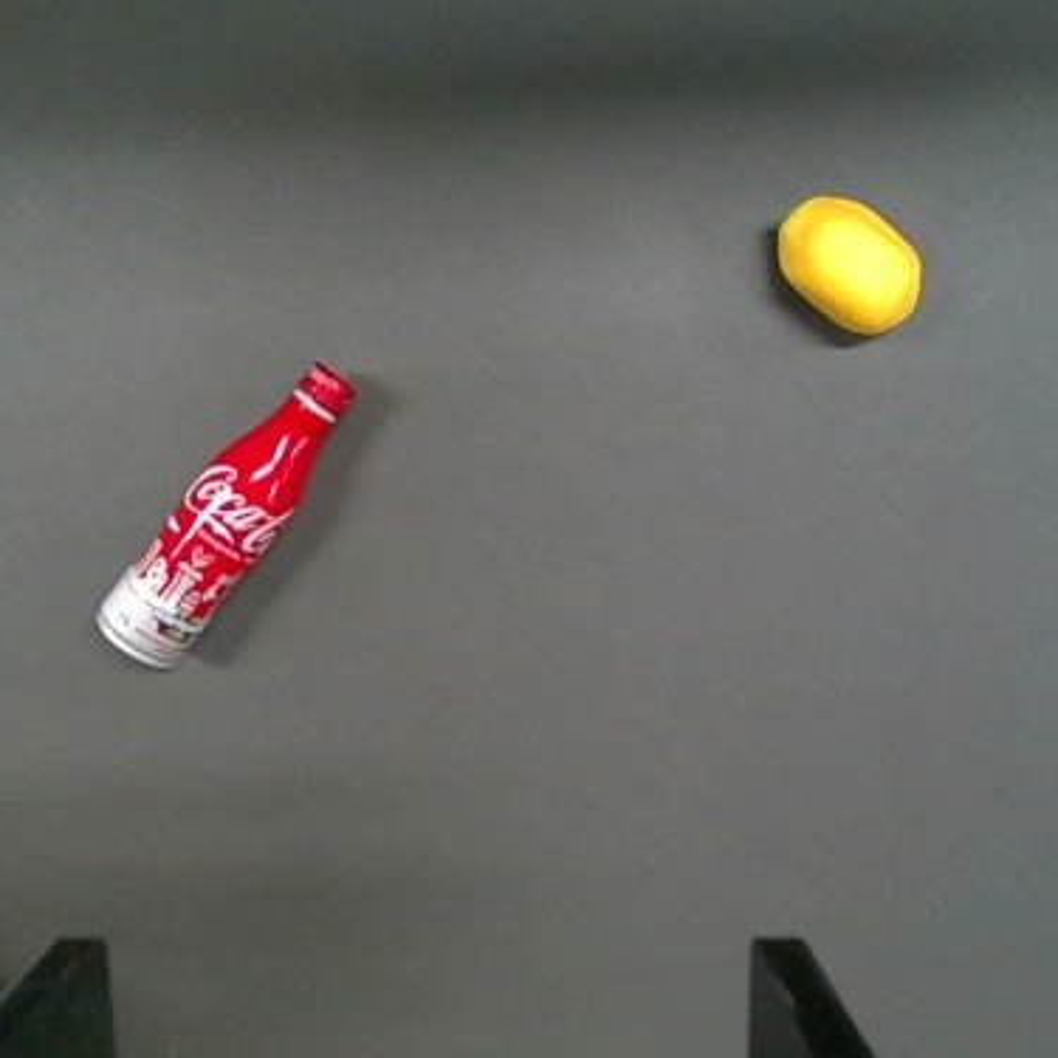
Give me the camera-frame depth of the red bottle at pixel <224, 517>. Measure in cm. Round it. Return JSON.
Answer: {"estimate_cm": 58}
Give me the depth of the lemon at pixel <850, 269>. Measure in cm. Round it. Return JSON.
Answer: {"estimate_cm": 56}
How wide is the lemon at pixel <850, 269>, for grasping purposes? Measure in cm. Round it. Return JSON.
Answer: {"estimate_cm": 6}
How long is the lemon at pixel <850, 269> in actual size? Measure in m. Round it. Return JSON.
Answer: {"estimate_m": 0.09}
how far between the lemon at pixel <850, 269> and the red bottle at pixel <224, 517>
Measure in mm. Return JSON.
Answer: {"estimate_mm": 351}
